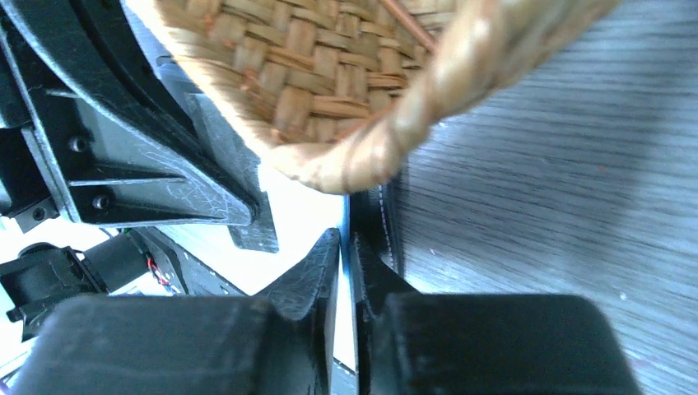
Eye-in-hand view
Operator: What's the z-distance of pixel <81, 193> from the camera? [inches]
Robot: 6.2
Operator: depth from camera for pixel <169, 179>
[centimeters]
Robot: 16.1
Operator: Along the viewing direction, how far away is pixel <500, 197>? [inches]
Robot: 4.1
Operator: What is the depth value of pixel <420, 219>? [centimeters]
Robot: 12.8
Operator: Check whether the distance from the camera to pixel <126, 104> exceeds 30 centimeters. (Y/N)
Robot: N
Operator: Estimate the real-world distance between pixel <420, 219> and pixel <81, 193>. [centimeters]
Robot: 14.9
